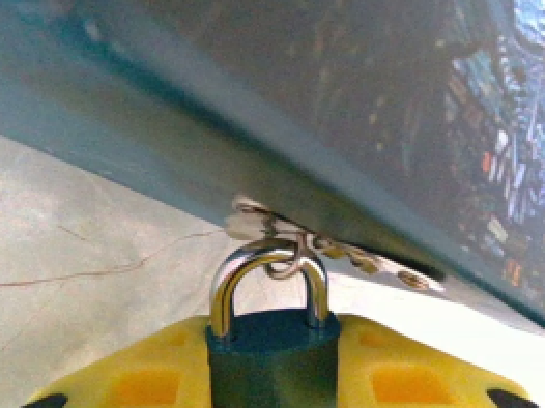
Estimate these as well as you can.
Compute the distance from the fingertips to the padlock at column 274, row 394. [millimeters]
15 millimeters from the fingertips.
